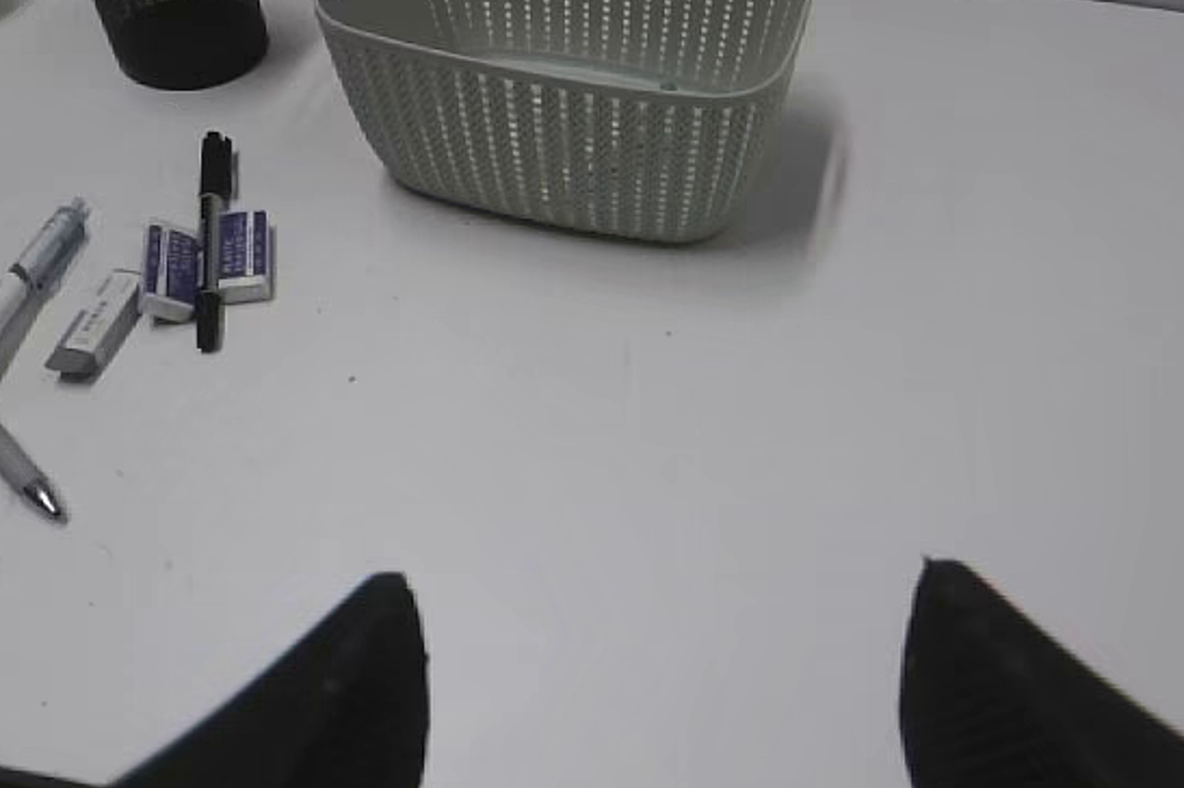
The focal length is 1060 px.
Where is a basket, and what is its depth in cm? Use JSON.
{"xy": [570, 83], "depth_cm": 41.6}
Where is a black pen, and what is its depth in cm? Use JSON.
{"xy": [206, 234], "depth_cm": 47.2}
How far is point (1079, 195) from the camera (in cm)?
52.9
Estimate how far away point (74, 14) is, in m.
0.582
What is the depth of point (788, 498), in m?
0.404
